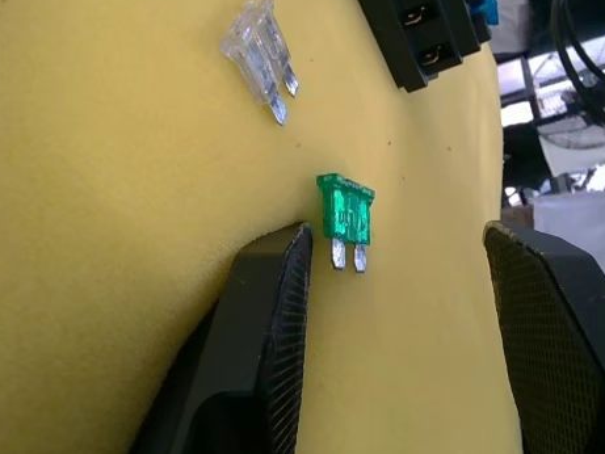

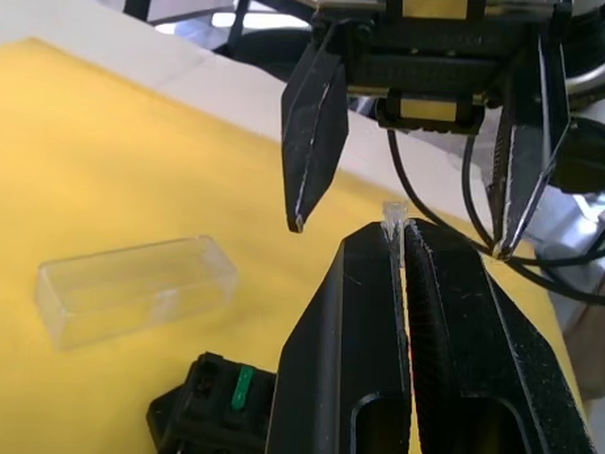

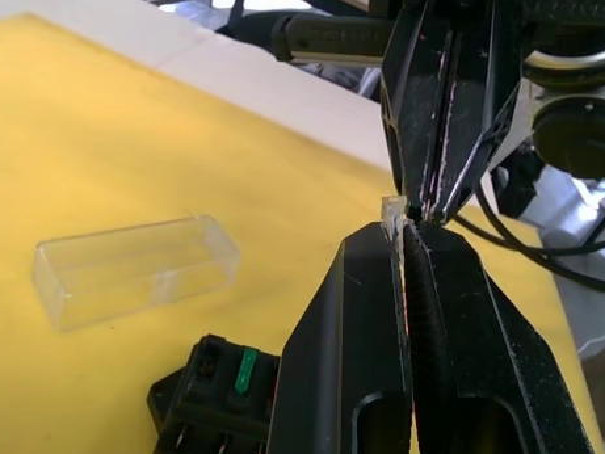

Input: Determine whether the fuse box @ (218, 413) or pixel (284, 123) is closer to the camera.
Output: The fuse box @ (218, 413)
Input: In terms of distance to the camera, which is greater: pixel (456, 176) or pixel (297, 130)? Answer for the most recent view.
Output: Pixel (297, 130)
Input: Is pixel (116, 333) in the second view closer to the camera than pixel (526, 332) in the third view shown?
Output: Nope
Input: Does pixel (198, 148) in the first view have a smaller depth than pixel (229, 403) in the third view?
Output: Yep
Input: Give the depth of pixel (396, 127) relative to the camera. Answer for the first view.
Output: 183 millimeters
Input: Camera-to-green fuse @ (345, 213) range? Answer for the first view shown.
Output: 111 millimeters
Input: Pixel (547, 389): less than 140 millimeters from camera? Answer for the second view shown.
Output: Yep
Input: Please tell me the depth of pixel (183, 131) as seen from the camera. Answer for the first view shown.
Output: 84 millimeters
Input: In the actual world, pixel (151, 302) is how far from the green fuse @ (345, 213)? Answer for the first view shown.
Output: 50 millimeters
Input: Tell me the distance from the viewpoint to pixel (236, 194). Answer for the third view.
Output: 361 millimeters
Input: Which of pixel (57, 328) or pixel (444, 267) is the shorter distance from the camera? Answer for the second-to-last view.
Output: Pixel (444, 267)
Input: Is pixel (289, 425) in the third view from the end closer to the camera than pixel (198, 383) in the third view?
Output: Yep
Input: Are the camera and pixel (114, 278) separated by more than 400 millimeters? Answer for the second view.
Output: Nope
